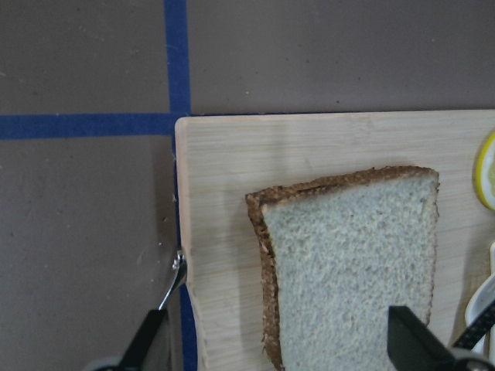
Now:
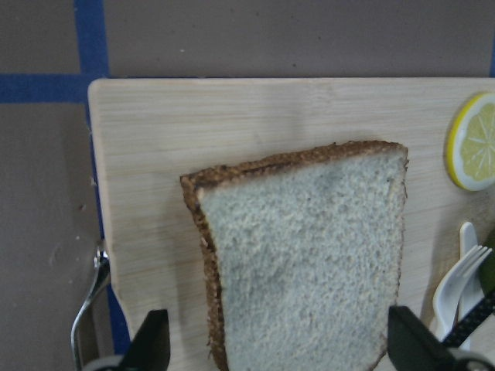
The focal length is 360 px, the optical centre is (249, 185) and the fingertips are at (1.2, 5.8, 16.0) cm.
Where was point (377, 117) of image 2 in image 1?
[411, 146]
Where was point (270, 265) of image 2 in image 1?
[318, 272]
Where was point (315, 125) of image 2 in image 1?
[356, 152]
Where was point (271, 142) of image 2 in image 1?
[319, 167]
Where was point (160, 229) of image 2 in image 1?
[228, 238]
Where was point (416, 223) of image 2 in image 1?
[448, 240]
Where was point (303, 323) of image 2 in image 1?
[346, 326]
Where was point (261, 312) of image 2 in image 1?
[310, 313]
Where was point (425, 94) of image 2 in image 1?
[454, 125]
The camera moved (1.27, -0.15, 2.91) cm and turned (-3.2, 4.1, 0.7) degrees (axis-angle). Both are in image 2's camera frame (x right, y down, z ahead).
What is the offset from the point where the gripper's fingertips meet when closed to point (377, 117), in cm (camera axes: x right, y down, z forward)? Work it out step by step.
Same point in image 1: (411, 146)
Lens distortion: small
Without the rotation = (411, 146) rotated by (3.2, -4.1, -0.7) degrees = (381, 125)
Parallax in y = 125 - 117 = 8 px, too small to triangulate
Depth by eye ~ 18.0 cm
Right of the camera = (x - centre x) * depth / focal length = (377 - 249) * 18.0 / 360 = 6.4 cm
Down from the camera = (y - centre y) * depth / focal length = (117 - 185) * 18.0 / 360 = -3.4 cm
From the fingertips = (right, down, depth) - fingertips = (6.4, -3.4, 18.0) - (1.2, 5.8, 16.0) = (5.2, -9.2, 2.0) cm
Would the fingertips close on that exact spot? no
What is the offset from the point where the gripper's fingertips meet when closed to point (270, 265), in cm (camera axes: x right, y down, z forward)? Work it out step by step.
Same point in image 1: (318, 272)
Lens distortion: small
Without the rotation = (318, 272) rotated by (3.2, -4.1, -0.7) degrees = (292, 249)
Parallax in x = 292 - 270 = 22 px
Pixels from centre = 292 - 249 = 43 px
Depth = (focal length * move right - pixels from centre * move ahead) / parallax = (360 * 1.27 - 43 * 2.91) / 22 = (457.2 - 125.13) / 22 = 332.07 / 22 = 15.1 cm
Right of the camera = (x - centre x) * depth / focal length = (270 - 249) * 15.1 / 360 = 0.9 cm
Down from the camera = (y - centre y) * depth / focal length = (265 - 185) * 15.1 / 360 = 3.4 cm
From the fingertips = (right, down, depth) - fingertips = (0.9, 3.4, 15.1) - (1.2, 5.8, 16.0) = (-0.3, -2.4, -0.9) cm
Would the fingertips close on that exact spot? no
